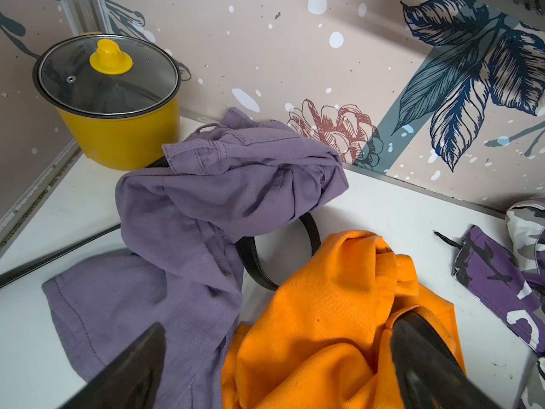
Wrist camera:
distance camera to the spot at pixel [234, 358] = 29.5 cm.
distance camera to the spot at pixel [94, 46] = 33.9 cm.
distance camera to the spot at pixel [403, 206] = 52.3 cm.
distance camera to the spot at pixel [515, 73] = 38.6 cm.
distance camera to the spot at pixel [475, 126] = 46.6 cm.
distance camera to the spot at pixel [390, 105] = 45.8 cm.
